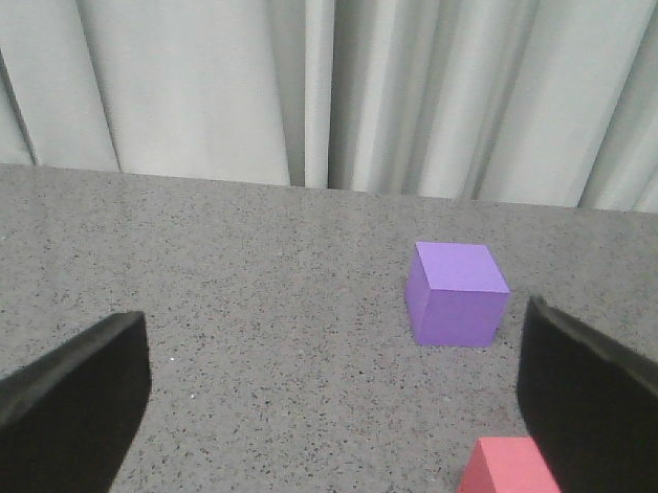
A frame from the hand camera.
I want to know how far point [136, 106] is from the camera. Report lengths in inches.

It's 22.0 in away.

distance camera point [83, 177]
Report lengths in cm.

Roughly 58.0 cm from the viewpoint.

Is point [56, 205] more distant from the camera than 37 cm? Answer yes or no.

yes

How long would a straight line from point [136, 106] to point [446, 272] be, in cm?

roughly 38.3 cm

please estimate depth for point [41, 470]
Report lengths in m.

That's 0.067 m.

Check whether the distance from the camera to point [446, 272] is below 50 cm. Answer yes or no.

yes

